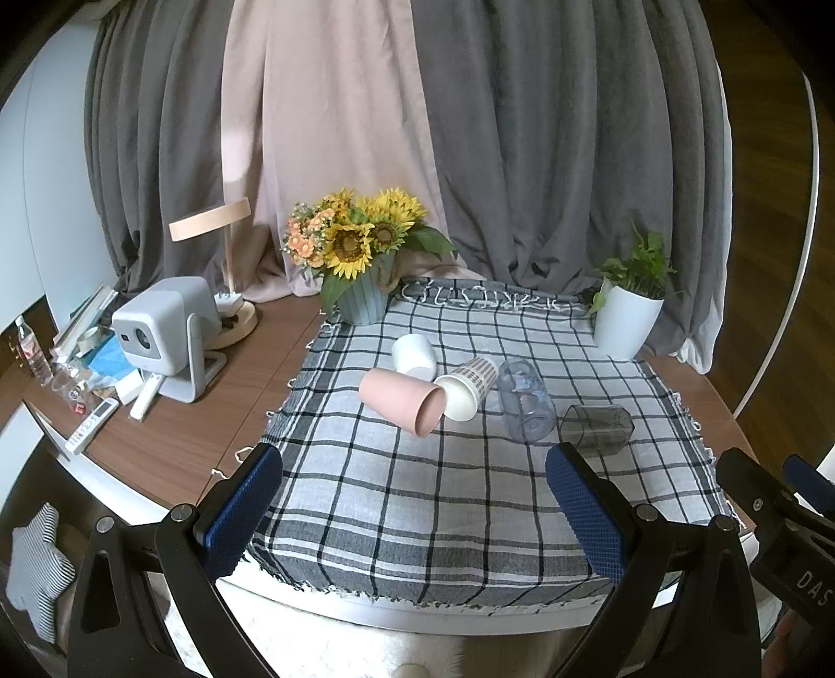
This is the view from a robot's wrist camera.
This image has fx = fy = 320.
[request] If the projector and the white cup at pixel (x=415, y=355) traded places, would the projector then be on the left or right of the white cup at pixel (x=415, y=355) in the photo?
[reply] right
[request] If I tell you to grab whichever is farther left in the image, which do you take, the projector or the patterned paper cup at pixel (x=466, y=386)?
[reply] the projector
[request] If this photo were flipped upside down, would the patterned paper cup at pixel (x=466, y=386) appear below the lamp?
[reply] no
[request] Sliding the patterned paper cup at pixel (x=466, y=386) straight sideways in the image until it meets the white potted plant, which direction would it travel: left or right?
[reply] right
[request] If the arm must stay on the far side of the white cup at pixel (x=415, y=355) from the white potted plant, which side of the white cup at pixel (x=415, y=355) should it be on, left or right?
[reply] left
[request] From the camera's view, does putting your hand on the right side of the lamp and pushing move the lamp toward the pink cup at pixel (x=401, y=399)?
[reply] no
